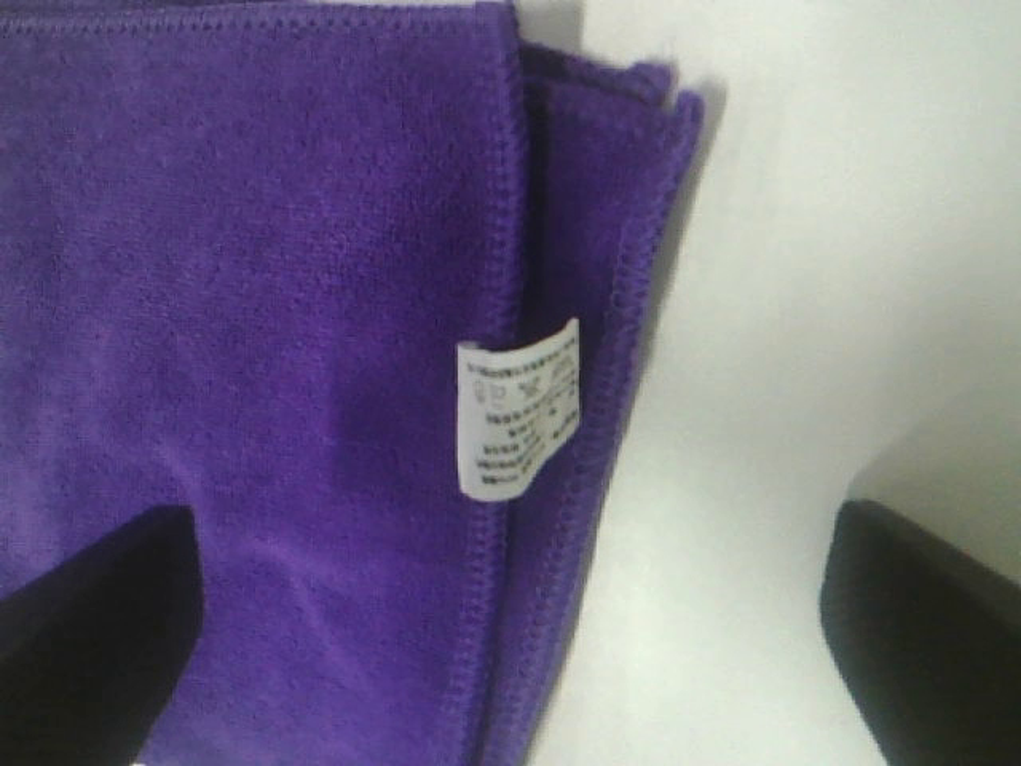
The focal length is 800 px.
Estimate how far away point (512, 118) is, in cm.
12.8
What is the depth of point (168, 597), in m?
0.108
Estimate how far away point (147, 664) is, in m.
0.103
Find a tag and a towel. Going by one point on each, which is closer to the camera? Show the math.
Tag: pixel (519, 412), depth: about 12.7 cm
Towel: pixel (254, 366), depth: about 16.2 cm
Compare the depths: 12.7 < 16.2
Closer: tag
